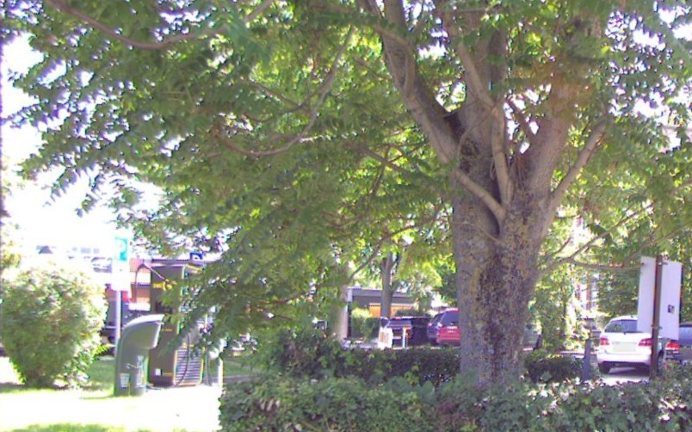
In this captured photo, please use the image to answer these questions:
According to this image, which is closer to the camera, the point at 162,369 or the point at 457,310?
the point at 457,310

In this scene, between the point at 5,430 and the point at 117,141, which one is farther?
the point at 5,430

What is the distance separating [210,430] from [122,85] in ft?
5.61

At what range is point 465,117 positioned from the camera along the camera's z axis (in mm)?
6324

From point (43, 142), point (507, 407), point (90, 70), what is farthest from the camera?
point (43, 142)

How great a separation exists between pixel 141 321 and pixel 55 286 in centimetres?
171

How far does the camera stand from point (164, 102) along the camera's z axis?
4.52 m

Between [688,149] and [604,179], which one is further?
[604,179]

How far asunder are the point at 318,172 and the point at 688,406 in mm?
5604

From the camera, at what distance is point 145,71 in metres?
4.55

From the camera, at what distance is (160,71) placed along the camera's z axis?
440 centimetres

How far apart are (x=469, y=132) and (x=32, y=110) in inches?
165

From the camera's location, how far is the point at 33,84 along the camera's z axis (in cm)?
802

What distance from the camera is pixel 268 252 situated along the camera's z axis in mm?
9213

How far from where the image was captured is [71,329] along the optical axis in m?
15.4

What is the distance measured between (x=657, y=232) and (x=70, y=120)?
212 inches

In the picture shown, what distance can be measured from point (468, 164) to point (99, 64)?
289 cm

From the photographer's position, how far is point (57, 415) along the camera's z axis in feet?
33.1

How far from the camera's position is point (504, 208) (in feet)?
20.9

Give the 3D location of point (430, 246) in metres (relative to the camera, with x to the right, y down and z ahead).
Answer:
(0.88, 0.30, 8.63)

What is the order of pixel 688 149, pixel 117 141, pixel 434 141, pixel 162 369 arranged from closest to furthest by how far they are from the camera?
pixel 117 141 < pixel 688 149 < pixel 434 141 < pixel 162 369

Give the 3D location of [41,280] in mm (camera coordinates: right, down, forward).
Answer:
(-4929, 1059, 14712)

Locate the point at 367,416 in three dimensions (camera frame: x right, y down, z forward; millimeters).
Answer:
(99, 877, 3830)
